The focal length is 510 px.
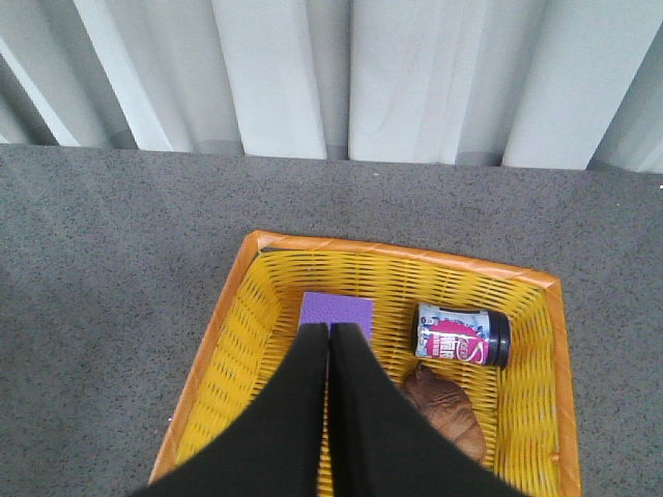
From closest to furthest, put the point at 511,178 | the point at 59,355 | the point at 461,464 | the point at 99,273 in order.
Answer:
1. the point at 461,464
2. the point at 59,355
3. the point at 99,273
4. the point at 511,178

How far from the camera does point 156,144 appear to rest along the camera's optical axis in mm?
623

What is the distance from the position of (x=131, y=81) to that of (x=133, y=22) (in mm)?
63

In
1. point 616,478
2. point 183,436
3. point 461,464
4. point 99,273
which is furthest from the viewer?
point 99,273

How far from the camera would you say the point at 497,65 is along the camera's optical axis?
521mm

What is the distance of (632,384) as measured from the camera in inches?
17.88

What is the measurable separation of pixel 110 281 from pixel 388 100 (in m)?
0.343

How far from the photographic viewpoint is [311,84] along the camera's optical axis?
1.716 feet

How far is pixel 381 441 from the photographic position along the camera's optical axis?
0.069 meters

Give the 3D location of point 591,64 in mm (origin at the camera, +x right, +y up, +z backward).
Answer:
(241, 157, -472)

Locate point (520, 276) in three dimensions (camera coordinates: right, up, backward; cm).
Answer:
(16.9, -3.5, -45.0)

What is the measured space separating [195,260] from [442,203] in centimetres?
27.8

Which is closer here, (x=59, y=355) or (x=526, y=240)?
(x=59, y=355)

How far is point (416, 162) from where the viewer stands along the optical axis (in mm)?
606

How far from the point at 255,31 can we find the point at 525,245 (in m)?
0.346

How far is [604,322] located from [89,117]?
617 mm

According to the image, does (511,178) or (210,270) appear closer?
(210,270)

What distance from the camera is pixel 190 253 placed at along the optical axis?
546mm

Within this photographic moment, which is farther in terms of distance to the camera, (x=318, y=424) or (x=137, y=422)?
(x=137, y=422)

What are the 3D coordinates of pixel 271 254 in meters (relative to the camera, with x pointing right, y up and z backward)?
(-0.052, -0.016, -0.475)

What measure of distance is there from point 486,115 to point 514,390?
30.4 centimetres

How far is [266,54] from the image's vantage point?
1.632 feet

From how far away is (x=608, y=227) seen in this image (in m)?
0.550
